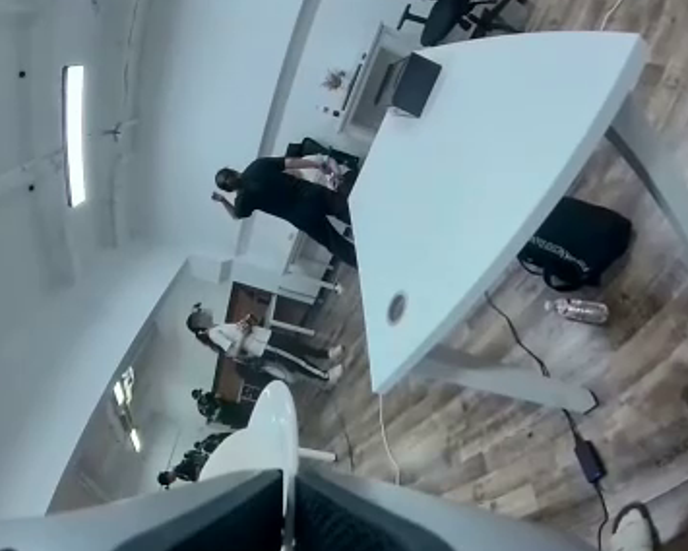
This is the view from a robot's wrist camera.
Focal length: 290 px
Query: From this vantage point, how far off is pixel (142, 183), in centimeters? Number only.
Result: 353.1
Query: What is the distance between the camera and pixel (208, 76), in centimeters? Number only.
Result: 289.8
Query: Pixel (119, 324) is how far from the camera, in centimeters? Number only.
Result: 280.2
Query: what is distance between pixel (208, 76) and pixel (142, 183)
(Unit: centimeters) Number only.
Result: 174.7
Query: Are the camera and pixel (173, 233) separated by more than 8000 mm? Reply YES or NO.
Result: NO
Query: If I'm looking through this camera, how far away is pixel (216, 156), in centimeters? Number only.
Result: 347.9
